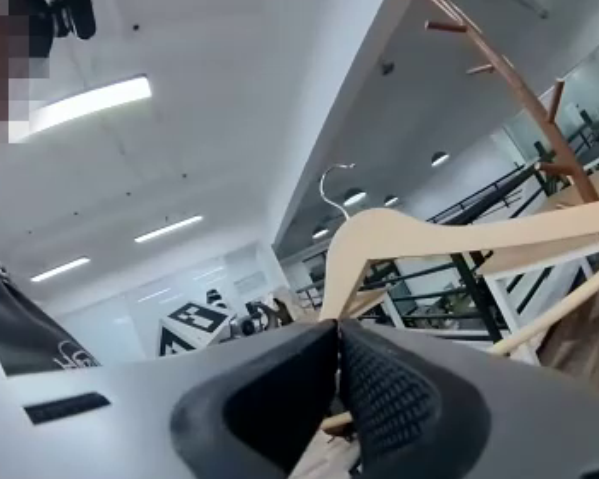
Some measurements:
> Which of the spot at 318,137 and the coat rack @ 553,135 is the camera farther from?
spot at 318,137
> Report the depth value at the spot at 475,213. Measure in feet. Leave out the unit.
5
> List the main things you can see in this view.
A clothes hanger, gripper jaws, a wooden stand with pegs, ceiling lights, dark railings and a black-and-white marker box.
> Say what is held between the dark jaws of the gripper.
A light wooden clothes hanger.
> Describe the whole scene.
A gripper with dark, textured jaws is at a wooden clothes hanger with a metal hook, seen at a tilted angle in a bright indoor space. A wooden stand with pegs rises at the upper right, near dark railings. Long lights and round lamps are on the ceiling, and a box with black-and-white marker patterns is in the background.
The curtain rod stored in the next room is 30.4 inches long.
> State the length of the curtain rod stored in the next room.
30.4 inches
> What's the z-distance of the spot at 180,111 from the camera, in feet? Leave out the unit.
10
